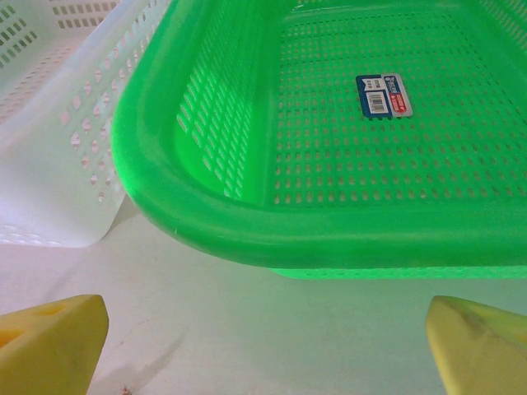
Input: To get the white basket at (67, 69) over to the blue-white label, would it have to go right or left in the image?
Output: right
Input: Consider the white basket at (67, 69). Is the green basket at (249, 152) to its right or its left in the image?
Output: right
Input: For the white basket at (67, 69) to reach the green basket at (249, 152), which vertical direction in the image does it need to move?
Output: down
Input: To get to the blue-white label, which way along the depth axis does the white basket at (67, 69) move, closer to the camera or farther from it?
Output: farther
